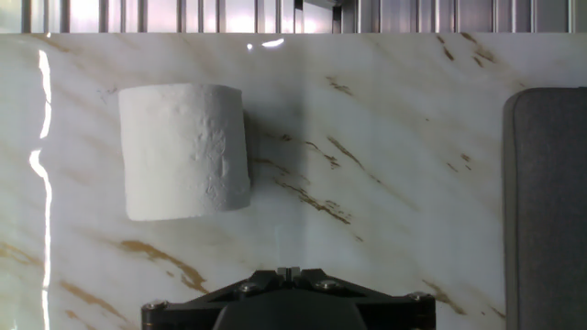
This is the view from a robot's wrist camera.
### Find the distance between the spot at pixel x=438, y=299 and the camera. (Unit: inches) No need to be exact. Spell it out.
seventeen inches

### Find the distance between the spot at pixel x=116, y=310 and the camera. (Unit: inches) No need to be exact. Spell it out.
seventeen inches

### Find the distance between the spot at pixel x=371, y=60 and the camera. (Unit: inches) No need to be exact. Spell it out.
seventeen inches

